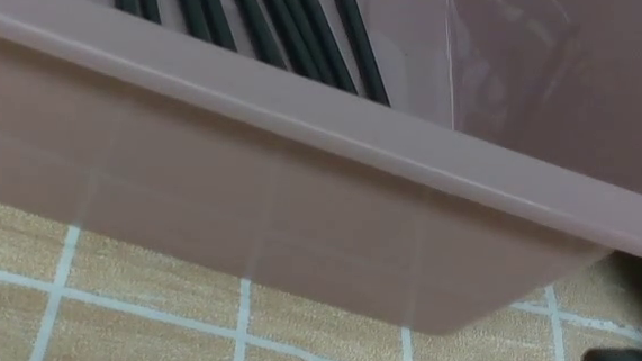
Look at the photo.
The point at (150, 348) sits 24.4 cm from the camera.
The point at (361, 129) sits 18.8 cm from the camera.
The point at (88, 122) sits 21.1 cm from the camera.
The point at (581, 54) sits 30.4 cm from the camera.
